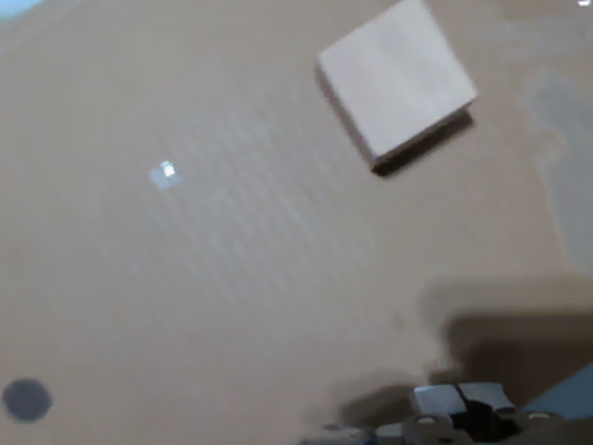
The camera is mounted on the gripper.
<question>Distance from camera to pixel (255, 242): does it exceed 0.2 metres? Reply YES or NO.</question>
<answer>YES</answer>
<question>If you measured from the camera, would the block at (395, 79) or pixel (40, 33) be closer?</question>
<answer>The block at (395, 79)</answer>
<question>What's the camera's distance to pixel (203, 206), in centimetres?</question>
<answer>Approx. 34.3 centimetres</answer>
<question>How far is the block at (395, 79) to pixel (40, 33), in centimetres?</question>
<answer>Approx. 17.8 centimetres</answer>
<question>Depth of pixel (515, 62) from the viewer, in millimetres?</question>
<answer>Approx. 337 millimetres</answer>
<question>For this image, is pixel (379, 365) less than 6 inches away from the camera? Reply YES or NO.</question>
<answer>NO</answer>
